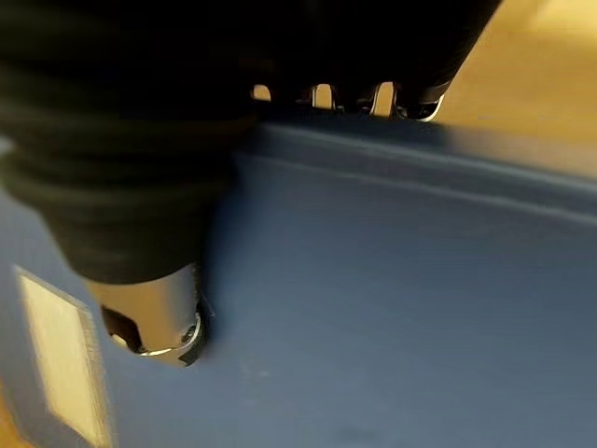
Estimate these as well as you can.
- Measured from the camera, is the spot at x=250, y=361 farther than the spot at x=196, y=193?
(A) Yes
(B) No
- A
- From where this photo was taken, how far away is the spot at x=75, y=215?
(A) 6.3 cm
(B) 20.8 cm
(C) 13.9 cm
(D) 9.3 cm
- A
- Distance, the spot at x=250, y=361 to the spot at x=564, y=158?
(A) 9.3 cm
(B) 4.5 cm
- A
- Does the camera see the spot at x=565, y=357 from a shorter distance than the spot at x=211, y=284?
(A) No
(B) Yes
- B
